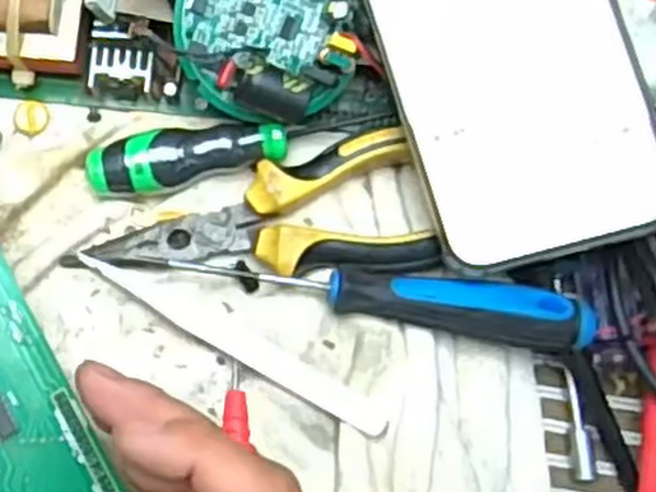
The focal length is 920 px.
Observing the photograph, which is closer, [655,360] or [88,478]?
[88,478]

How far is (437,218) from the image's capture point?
34.3 cm

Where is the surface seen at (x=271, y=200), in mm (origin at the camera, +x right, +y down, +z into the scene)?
(-22, -17, 347)

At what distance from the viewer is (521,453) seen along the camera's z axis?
36.6 centimetres

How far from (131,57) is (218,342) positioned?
4.57 inches

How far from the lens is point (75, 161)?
35.3 cm

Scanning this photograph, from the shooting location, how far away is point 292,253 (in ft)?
1.126

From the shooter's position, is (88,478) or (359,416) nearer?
(88,478)

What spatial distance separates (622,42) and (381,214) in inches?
4.13

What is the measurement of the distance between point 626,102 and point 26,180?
219 mm

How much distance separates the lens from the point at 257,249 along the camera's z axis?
0.349 m

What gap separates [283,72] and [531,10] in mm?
87

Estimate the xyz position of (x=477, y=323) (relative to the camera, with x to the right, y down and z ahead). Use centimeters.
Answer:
(5.1, 2.7, 34.6)

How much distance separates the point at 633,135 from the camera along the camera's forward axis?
32.8 centimetres

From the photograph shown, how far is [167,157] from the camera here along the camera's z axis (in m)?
0.347

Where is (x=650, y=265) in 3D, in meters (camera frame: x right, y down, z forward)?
(0.112, 0.006, 0.357)

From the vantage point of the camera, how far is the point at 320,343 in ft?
1.152

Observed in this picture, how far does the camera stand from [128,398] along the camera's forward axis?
28.2 centimetres

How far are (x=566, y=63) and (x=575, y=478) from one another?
15.6 cm

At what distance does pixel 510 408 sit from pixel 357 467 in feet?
0.213
